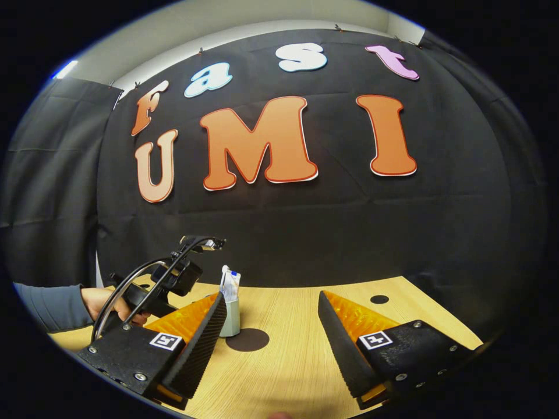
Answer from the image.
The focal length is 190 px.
> Find the real distance, not the image one, between pixel (363, 302) and pixel (383, 276).
(A) 0.16 metres
(B) 0.35 metres
(C) 0.53 metres
(D) 0.23 metres
(A)
> Let me know the depth of pixel (302, 261).
(A) 0.32 metres
(B) 0.55 metres
(C) 0.94 metres
(B)
> depth from camera for pixel (308, 117)
(A) 0.47 metres
(B) 0.30 metres
(A)
> What is the true 3D distance from pixel (304, 87) to pixel (201, 112)?
(A) 0.38 metres
(B) 0.25 metres
(C) 0.17 metres
(D) 0.57 metres
(A)
> How far back from the lens is pixel (304, 87)?
(A) 0.87 metres
(B) 0.46 metres
(B)
